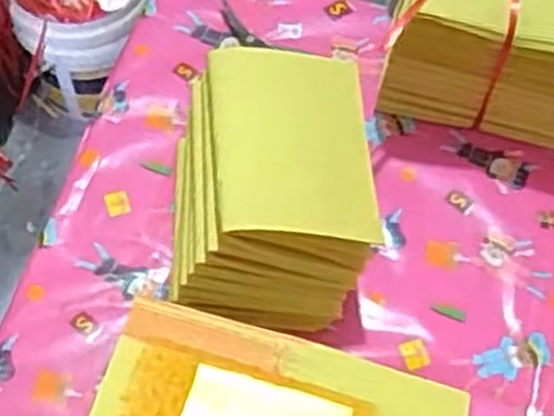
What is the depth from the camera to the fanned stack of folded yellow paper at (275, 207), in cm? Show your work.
Opposite edges: (275, 49), (275, 330)
True size parallel to the image plane ≈ 20.3 cm
Size in pixels = 330 − 49 = 281 px
Focal length ≈ 870 px
Distance = focal length × true size / size in pixels = 870 × 20.3 / 281 = 62.9 cm
